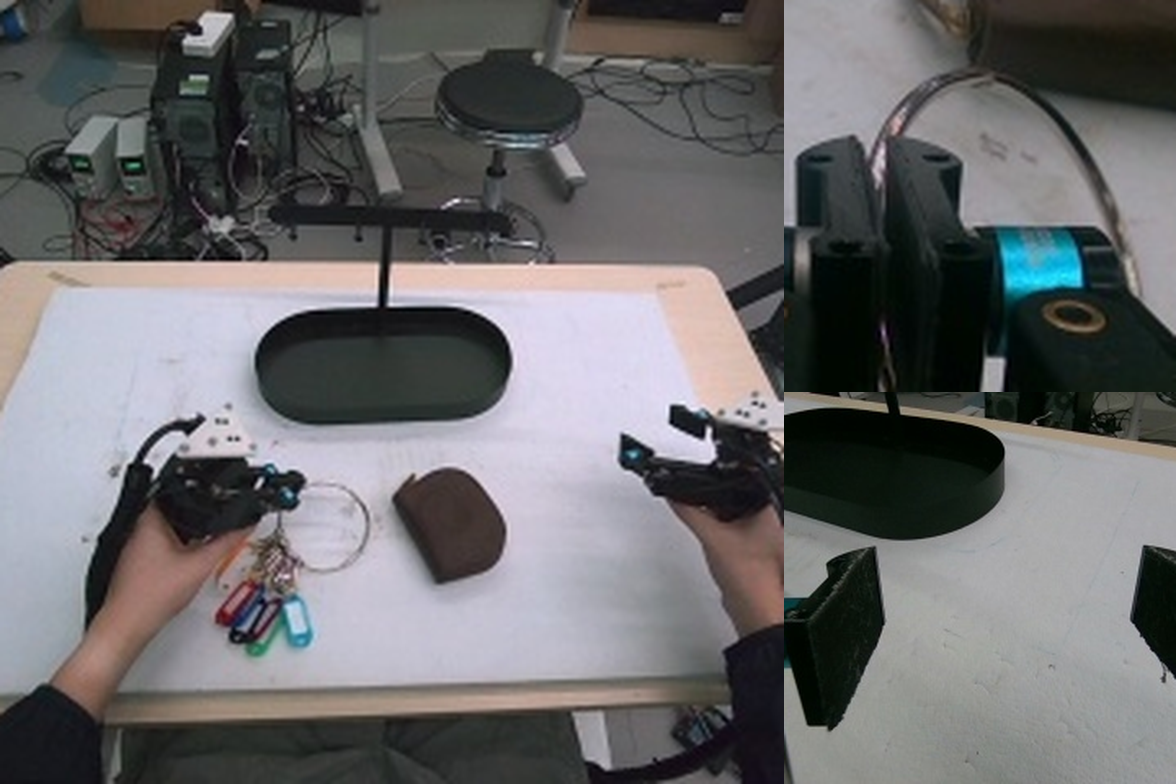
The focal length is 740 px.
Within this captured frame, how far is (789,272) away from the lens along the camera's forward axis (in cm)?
8.6

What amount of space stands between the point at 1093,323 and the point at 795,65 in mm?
146

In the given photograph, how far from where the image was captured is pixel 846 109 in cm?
19.6

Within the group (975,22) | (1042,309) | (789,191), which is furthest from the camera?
(975,22)

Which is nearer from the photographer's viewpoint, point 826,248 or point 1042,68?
point 826,248

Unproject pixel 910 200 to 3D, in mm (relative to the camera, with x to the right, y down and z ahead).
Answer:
(-9, 1, 95)

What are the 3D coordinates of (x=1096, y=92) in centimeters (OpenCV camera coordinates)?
(3.0, -2.8, 21.3)

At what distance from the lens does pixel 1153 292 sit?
18.6cm

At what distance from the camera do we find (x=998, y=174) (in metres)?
0.195

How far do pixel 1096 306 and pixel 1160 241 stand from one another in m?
0.119

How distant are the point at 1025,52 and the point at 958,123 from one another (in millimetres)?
25

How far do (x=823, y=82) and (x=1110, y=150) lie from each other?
0.079m

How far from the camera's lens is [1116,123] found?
0.705 feet

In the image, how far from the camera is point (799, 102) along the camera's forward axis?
193 millimetres

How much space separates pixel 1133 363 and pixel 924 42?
16.0 centimetres

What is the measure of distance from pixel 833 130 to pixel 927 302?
0.116 meters

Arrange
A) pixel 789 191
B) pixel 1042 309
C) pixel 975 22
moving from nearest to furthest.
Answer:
pixel 1042 309, pixel 789 191, pixel 975 22

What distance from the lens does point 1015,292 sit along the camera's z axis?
88 mm

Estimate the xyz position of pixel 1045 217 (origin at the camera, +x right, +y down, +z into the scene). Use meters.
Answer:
(0.015, 0.005, 0.191)

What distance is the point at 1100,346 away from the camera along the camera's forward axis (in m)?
0.073

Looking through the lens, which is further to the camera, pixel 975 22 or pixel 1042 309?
pixel 975 22

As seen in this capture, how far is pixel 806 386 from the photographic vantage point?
0.063m
